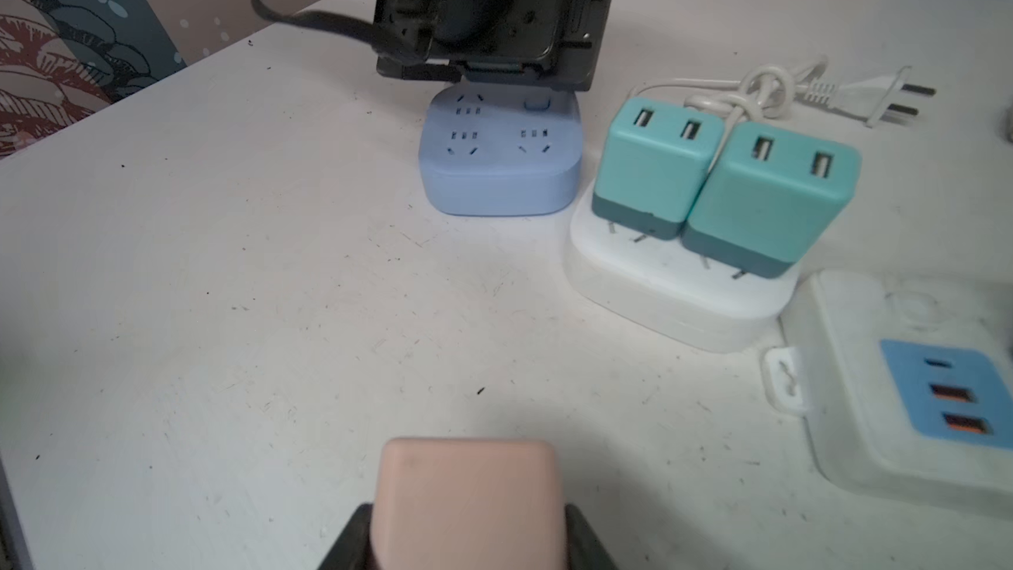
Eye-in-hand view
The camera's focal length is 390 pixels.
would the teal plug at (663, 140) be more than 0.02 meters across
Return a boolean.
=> true
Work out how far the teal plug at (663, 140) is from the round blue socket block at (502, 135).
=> 0.099 meters
